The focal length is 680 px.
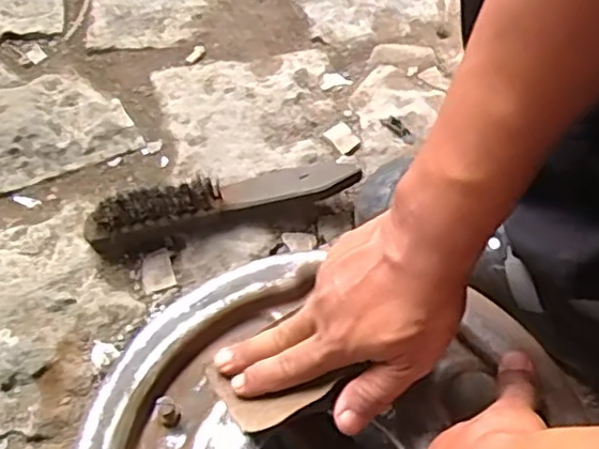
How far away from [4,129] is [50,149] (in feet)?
0.151

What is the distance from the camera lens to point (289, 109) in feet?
2.112

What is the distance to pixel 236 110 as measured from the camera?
63.7cm

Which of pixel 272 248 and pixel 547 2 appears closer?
pixel 547 2

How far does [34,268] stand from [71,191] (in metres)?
0.081

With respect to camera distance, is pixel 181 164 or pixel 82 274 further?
pixel 181 164

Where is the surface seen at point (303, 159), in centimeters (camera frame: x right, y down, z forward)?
(0.3, -5.9, 61.8)

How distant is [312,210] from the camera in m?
0.590

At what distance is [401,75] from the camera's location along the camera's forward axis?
2.209 ft

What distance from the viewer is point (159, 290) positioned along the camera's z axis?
560 mm

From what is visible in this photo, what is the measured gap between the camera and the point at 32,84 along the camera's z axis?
0.656m

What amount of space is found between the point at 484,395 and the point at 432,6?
17.85 inches

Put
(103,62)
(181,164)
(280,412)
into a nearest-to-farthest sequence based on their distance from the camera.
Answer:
(280,412), (181,164), (103,62)

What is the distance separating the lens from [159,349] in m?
0.427

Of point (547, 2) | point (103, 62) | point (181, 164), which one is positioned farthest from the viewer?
point (103, 62)

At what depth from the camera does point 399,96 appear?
0.649 m

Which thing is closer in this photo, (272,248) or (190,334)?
(190,334)

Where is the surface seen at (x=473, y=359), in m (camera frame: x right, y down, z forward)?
(0.108, 0.084, 0.428)

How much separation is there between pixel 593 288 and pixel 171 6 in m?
0.515

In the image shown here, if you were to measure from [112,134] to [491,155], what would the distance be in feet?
1.347

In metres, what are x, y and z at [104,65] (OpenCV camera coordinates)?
(-0.198, -0.161, 0.685)

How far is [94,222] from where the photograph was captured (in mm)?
553
